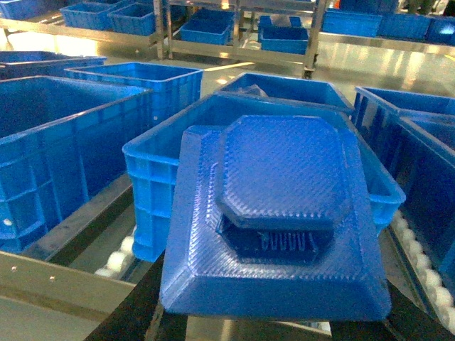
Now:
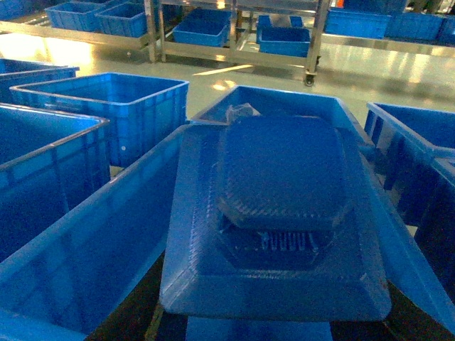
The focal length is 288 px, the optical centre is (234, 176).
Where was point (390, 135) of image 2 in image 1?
[374, 109]
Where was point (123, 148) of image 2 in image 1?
[155, 118]
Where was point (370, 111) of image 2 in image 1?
[358, 93]
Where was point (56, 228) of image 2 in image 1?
[149, 132]
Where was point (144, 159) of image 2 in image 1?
[188, 109]
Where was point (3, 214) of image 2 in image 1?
[94, 142]
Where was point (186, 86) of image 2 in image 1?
[201, 73]
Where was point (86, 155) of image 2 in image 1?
[138, 114]
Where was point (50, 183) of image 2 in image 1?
[117, 129]
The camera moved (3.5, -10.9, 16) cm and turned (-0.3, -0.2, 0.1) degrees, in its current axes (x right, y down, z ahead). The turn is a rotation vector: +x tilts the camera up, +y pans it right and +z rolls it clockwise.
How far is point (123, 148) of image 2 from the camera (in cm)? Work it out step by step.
Match in image 1: (155, 118)
Lens distortion: small
Without the rotation = (155, 118) rotated by (0.3, 0.2, -0.1) degrees = (156, 117)
Parallax in x = 156 - 123 = 33 px
Pixels from centre = 156 - 234 = -78 px
Depth = (focal length · move right - pixels from centre · move ahead) / parallax = (288 · 3.5 - (-78) · 16) / 33 = (1008 - (-1248)) / 33 = 2256 / 33 = 68.4 cm
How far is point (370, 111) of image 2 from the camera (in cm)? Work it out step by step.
Match in image 1: (358, 93)
Lens distortion: small
Without the rotation = (358, 93) rotated by (0.3, 0.2, -0.1) degrees = (359, 91)
Parallax in y = 91 - 111 = -20 px
Pixels from centre = 91 - 176 = -85 px
Depth = (focal length · move down - pixels from centre · move ahead) / parallax = (288 · (-10.9) - (-85) · 16) / (-20) = (-3139.2 - (-1360)) / (-20) = -1779.2 / (-20) = 89.0 cm
